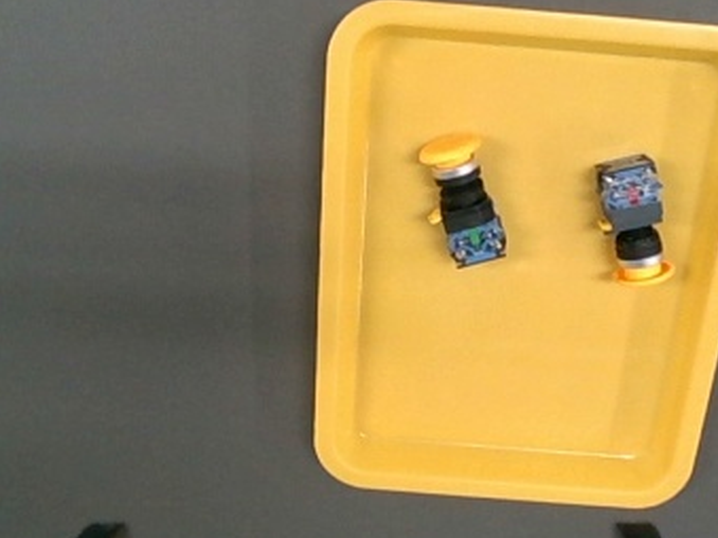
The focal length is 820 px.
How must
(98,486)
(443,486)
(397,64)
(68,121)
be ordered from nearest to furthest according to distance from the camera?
1. (397,64)
2. (68,121)
3. (443,486)
4. (98,486)

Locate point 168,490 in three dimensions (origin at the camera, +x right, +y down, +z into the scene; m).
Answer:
(-0.145, 0.169, 0.635)

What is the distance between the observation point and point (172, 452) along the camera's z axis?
62.2cm

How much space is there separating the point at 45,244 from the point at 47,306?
46mm

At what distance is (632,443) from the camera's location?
22.97 inches

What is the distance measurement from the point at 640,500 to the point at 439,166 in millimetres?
283

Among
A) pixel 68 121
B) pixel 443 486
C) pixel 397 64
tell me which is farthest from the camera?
pixel 443 486

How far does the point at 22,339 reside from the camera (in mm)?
601

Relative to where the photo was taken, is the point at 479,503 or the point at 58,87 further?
the point at 479,503

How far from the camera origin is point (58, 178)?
55.5cm

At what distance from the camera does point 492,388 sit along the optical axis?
1.897 feet

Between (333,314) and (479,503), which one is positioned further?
(479,503)

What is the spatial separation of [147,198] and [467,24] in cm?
23.9

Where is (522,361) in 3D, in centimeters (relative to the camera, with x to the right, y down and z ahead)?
(11.4, 6.4, 56.9)

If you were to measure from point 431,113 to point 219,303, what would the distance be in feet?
0.647

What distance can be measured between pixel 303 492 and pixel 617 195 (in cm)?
32.1

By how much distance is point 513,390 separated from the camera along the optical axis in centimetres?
57.7

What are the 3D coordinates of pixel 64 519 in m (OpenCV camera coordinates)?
(-0.229, 0.196, 0.653)

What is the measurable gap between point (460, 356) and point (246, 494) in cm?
20.0

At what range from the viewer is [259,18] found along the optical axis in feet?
1.658

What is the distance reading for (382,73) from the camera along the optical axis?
0.507 metres

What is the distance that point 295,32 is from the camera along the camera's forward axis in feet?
1.662

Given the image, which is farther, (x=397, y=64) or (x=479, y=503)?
(x=479, y=503)
